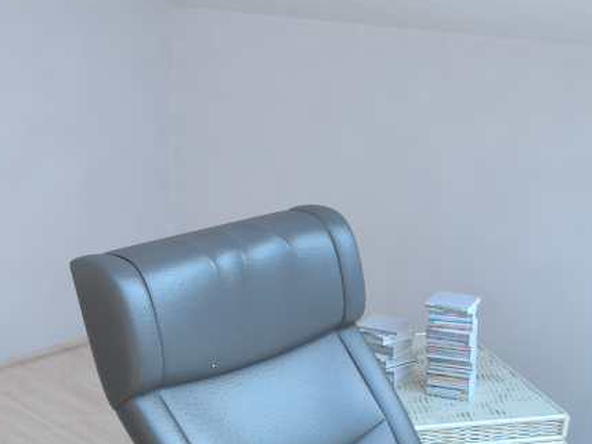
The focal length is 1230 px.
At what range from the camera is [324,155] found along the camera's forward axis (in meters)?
5.04

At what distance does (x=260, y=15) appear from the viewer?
5.15m

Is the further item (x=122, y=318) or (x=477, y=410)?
(x=477, y=410)

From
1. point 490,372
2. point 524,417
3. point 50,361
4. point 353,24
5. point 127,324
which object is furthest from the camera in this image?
point 50,361

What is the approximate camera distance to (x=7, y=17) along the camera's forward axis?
4901 mm

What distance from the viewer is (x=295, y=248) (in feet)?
9.38

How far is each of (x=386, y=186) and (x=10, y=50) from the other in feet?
5.33

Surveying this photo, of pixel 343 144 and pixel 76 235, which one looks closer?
pixel 343 144

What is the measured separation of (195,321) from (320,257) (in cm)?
41

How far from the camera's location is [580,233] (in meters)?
4.29

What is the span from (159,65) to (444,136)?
1541 mm

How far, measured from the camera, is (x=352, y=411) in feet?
9.43

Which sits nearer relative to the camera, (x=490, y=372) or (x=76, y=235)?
(x=490, y=372)

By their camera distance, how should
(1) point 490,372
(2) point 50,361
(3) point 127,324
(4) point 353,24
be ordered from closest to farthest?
1. (3) point 127,324
2. (1) point 490,372
3. (4) point 353,24
4. (2) point 50,361

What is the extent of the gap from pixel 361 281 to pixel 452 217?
1.73 meters

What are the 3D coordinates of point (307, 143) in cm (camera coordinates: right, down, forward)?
(5, -33, 509)

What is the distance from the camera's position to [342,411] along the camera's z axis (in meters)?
2.86

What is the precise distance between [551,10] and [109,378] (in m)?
2.05

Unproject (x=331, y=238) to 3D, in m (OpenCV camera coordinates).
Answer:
(0.08, 0.04, 2.95)

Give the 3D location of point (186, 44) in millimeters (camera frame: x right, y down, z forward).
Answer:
(-496, -801, 5510)

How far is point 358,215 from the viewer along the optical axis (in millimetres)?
4967

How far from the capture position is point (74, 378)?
203 inches

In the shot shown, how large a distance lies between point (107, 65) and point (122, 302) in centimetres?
299
